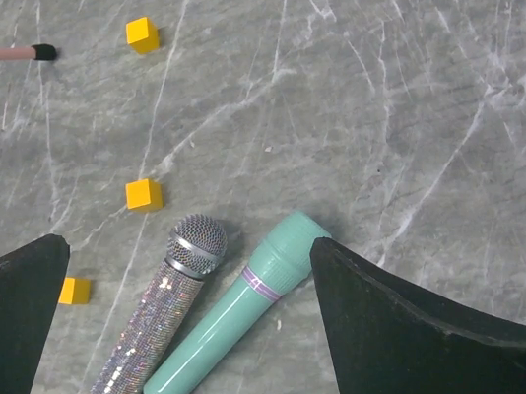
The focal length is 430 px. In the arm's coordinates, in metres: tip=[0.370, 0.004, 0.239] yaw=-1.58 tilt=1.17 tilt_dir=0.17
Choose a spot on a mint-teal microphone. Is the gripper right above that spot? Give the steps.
Mint-teal microphone: at (277, 268)
Where the gripper would land: (297, 277)
Error right in the picture ≈ -0.014 m
Error up in the picture ≈ 0.006 m
Picture right, in the arm's axes = (cos(yaw), sin(yaw)) = (cos(-1.58), sin(-1.58)) = (-0.009, -1.000)
Picture up, in the arm's axes = (-sin(yaw), cos(yaw)) = (1.000, -0.009)
Move = error right · picture right + error up · picture up = -0.014 · (-0.009, -1.000) + 0.006 · (1.000, -0.009) = (0.006, 0.014) m
Goal = tip + move = (0.370, 0.004) + (0.006, 0.014) = (0.376, 0.018) m
Length of the move = √(0.006² + 0.014²) = 0.015 m
Lined up (within 0.02 m)? 0.015 < 0.02, so yes
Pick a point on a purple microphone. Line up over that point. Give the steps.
Purple microphone: at (196, 246)
Where the gripper would land: (297, 277)
Error right in the picture ≈ -0.076 m
Error up in the picture ≈ 0.025 m
Picture right, in the arm's axes = (cos(yaw), sin(yaw)) = (cos(-1.58), sin(-1.58)) = (-0.009, -1.000)
Picture up, in the arm's axes = (-sin(yaw), cos(yaw)) = (1.000, -0.009)
Move = error right · picture right + error up · picture up = -0.076 · (-0.009, -1.000) + 0.025 · (1.000, -0.009) = (0.026, 0.076) m
Goal = tip + move = (0.370, 0.004) + (0.026, 0.076) = (0.396, 0.080) m
Length of the move = √(0.026² + 0.076²) = 0.080 m
Lined up before the move (within 0.02 m)? 0.080 ≥ 0.02, so no
